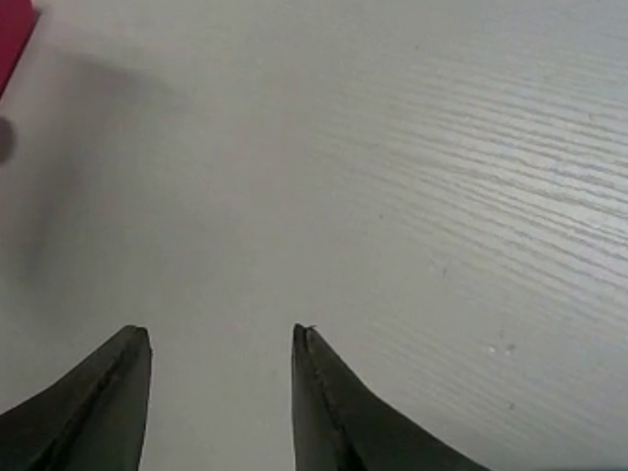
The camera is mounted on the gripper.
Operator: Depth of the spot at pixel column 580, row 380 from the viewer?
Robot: 28.8 cm
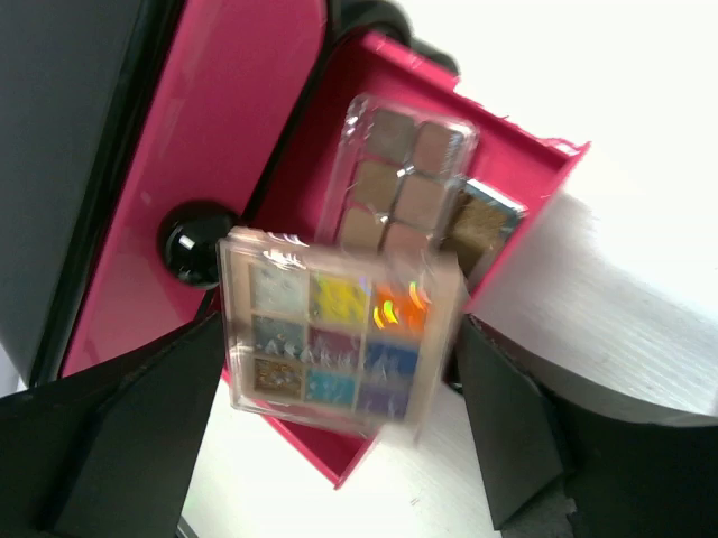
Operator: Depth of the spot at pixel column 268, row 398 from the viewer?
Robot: 15.4 cm
